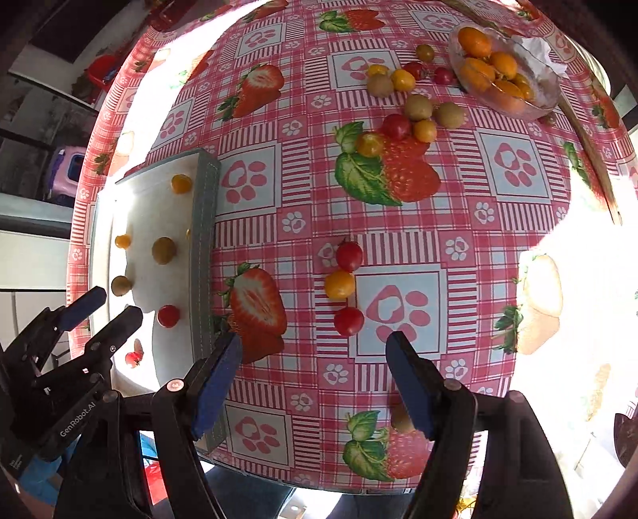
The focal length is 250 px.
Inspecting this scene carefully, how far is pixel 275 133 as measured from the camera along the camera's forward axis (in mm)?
204

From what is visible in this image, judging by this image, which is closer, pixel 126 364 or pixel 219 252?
pixel 219 252

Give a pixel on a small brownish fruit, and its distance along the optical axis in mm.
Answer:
(401, 418), 148 mm

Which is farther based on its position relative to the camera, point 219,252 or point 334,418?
point 219,252

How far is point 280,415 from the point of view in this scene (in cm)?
19.3

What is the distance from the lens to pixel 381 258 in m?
0.177

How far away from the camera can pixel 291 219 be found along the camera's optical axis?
0.196m

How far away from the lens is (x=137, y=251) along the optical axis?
240 millimetres

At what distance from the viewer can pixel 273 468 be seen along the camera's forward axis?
18.8 cm

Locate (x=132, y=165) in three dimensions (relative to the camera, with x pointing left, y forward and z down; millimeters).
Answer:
(265, 263, -156)

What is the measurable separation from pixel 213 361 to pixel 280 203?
0.146 m

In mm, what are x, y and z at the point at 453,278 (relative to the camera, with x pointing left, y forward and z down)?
(-105, 163, 5)

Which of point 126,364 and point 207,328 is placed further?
point 126,364

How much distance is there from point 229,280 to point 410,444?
21.8 cm

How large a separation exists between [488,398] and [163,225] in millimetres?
298

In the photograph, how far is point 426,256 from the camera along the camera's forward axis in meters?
0.169

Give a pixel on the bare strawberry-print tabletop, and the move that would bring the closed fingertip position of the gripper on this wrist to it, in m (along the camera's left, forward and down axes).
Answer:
[279, 131], offset (0.033, 0.074, -0.169)

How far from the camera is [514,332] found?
0.480 feet

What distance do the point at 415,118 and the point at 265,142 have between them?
13.7 centimetres
